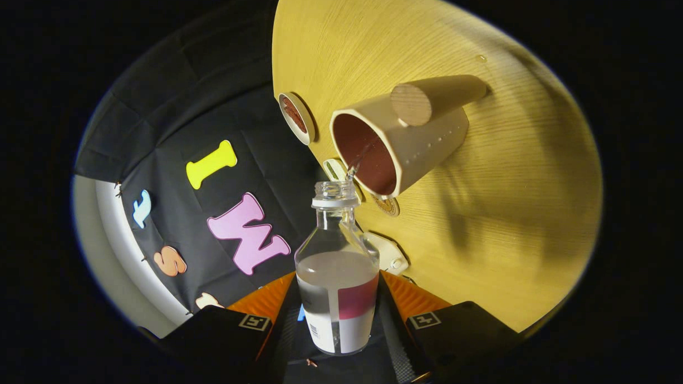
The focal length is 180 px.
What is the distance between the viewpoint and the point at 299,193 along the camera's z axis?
0.771m

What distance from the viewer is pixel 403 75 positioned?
18.0 centimetres

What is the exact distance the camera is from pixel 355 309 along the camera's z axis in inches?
3.87

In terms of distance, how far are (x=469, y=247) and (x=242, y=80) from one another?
3.885 ft

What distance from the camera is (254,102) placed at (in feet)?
2.596

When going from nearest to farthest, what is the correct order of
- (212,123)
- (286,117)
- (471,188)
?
(471,188) < (286,117) < (212,123)

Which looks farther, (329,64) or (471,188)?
(329,64)

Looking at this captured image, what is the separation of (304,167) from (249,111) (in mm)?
487

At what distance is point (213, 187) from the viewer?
0.704m

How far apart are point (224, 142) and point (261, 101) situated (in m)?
0.325

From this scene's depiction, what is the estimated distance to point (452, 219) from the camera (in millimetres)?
254

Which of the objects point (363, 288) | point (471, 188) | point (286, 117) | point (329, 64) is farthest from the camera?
point (286, 117)

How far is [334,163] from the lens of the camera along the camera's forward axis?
0.536 m

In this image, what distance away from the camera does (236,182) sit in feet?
2.389

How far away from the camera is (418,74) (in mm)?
162

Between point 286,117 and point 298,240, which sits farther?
point 298,240

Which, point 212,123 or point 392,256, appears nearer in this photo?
point 392,256

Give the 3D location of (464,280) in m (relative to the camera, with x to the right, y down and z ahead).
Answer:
(0.271, 0.217, 0.285)

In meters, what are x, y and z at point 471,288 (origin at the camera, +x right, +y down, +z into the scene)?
(0.290, 0.239, 0.268)

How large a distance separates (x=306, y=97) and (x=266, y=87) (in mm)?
647

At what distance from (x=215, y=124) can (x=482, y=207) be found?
1.109 m

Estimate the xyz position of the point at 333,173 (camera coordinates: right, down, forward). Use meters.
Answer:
(-0.025, -0.070, 0.589)

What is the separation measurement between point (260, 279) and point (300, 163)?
64.3cm
